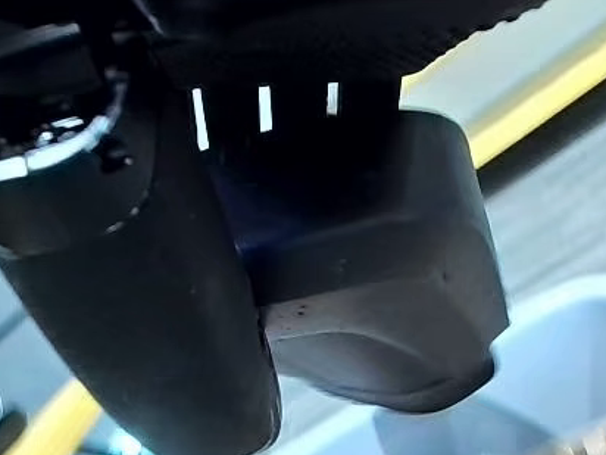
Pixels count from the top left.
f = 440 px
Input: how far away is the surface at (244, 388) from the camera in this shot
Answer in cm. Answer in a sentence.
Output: The surface at (244, 388) sits about 7.3 cm away.
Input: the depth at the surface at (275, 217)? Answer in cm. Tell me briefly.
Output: Somewhere near 8.0 cm.
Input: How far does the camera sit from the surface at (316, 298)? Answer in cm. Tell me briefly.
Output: About 8.0 cm.
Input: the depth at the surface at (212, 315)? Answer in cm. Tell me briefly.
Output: 6.4 cm, roughly.
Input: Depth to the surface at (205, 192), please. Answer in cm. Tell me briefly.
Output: Maybe 6.1 cm.
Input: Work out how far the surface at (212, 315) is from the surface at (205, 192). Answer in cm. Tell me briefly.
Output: Roughly 1.8 cm in a straight line.
